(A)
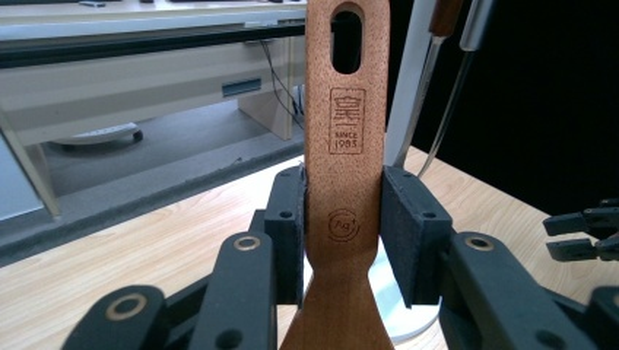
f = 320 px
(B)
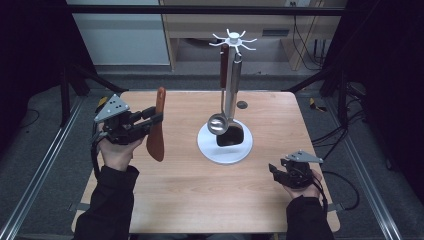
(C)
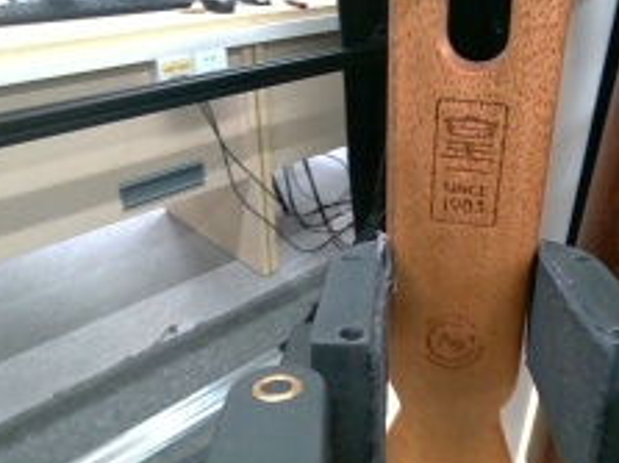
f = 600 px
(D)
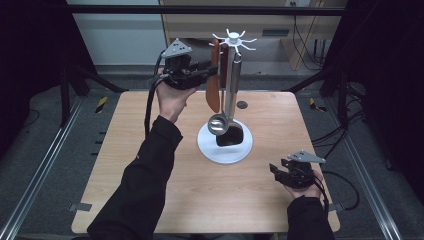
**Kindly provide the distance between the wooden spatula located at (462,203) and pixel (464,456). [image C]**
I get 0.049 m.

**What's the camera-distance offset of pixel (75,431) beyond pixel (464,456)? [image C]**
Depth difference is 1.213 m.

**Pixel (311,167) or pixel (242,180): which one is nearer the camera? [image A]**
Pixel (311,167) is in front.

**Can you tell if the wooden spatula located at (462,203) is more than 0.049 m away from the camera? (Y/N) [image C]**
Y

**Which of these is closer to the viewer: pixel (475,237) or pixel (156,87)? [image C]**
That would be pixel (475,237).

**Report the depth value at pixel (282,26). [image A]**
It's about 1.154 m away.

